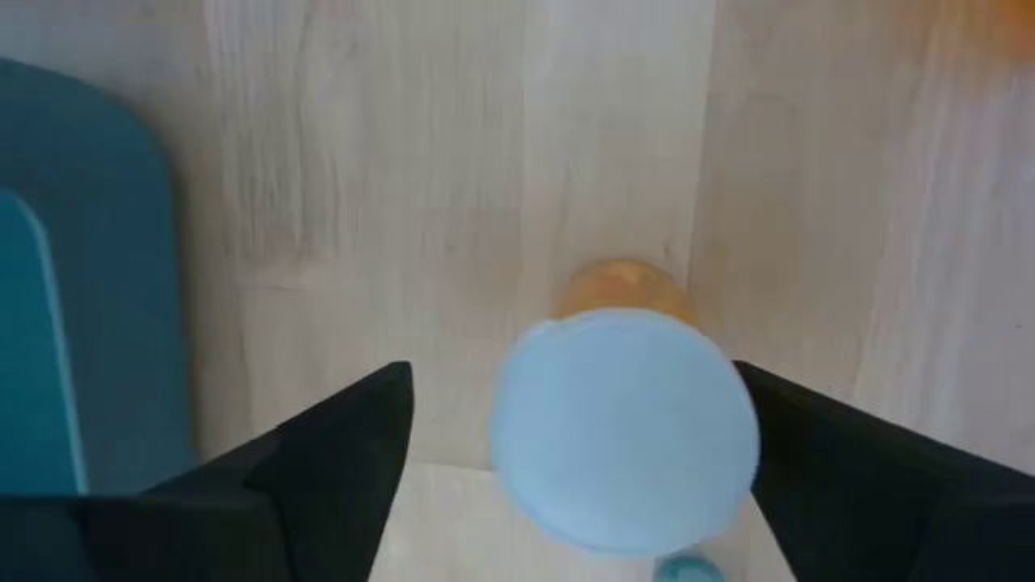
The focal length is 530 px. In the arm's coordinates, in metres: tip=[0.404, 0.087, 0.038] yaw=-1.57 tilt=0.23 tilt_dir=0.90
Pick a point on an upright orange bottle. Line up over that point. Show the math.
Upright orange bottle: pixel (626, 424)
Spot straight below the gripper: (570, 387)
Offset right in the image ≈ 0.011 m
Offset up in the image ≈ 0.004 m
Image right, in the arm's axes = (cos(yaw), sin(yaw)) = (cos(-1.57), sin(-1.57)) = (0.001, -1.000)
Image up, in the arm's axes = (-sin(yaw), cos(yaw)) = (1.000, 0.001)
Move = offset right × image right + offset up × image up = 0.011 × (0.001, -1.000) + 0.004 × (1.000, 0.001) = (0.004, -0.011) m
Goal = tip + move = (0.404, 0.087) + (0.004, -0.011) = (0.408, 0.076) m
Length of the move = √(0.004² + (-0.011)²) = 0.012 m
Lined up before the move (within 0.02 m)? 0.012 < 0.02, so yes
